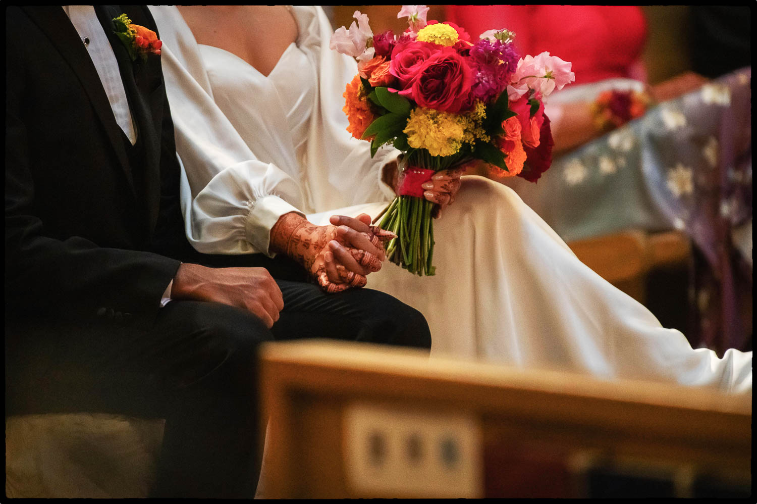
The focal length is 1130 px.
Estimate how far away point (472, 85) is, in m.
1.721
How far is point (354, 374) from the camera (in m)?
1.104
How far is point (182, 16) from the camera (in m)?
1.964
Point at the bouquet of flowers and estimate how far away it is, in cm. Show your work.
Position in the image: (446, 112)
Endpoints: (391, 260), (489, 30)
Apparent size = √((489 - 391)² + (260 - 30)²) = 250 px
True size ≈ 39.4 cm
Distance = focal length · true size / apparent size = 1130 · 39.4 / 250 = 178.1 cm
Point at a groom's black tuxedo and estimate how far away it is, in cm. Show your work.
Position in the image: (130, 264)
Endpoints: (9, 10), (251, 491)
Apparent size = √((251 - 9)² + (491 - 10)²) = 538 px
True size ≈ 77.9 cm
Distance = focal length · true size / apparent size = 1130 · 77.9 / 538 = 163.6 cm
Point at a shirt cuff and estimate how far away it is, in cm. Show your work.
Position in the image: (266, 220)
Endpoints: (253, 245), (278, 196)
Apparent size = √((278 - 253)² + (245 - 196)²) = 55 px
True size ≈ 9.0 cm
Distance = focal length · true size / apparent size = 1130 · 9.0 / 55 = 184.9 cm
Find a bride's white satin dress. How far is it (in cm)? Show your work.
Position in the image: (473, 234)
Endpoints: (164, 70), (750, 389)
Apparent size = √((750 - 164)² + (389 - 70)²) = 667 px
True size ≈ 110.5 cm
Distance = focal length · true size / apparent size = 1130 · 110.5 / 667 = 187.2 cm
